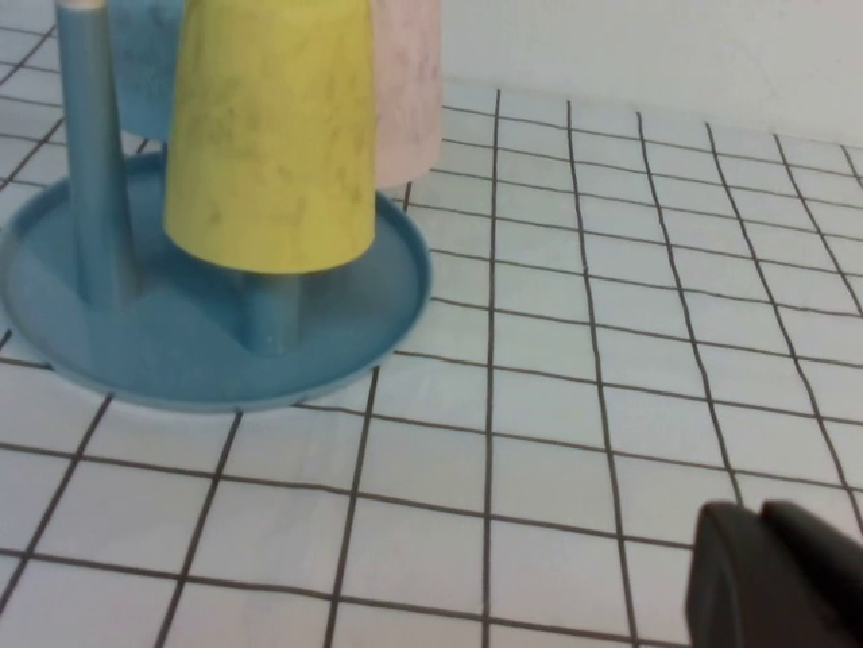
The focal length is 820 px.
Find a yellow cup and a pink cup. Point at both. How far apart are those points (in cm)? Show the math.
Yellow cup: at (271, 188), depth: about 26.1 cm
Pink cup: at (409, 87), depth: about 31.2 cm
Gap across the image: about 6.4 cm
Depth gap = 31.2 - 26.1 = 5.1 cm
Straight-line distance = sqrt(gap across the image^2 + depth gap^2) = sqrt(6.4^2 + 5.1^2) = 8.2 cm
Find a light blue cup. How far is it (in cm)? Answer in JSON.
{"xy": [144, 26], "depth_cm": 31.6}
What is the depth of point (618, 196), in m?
0.48
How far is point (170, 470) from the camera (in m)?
0.29
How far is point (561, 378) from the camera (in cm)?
35.3
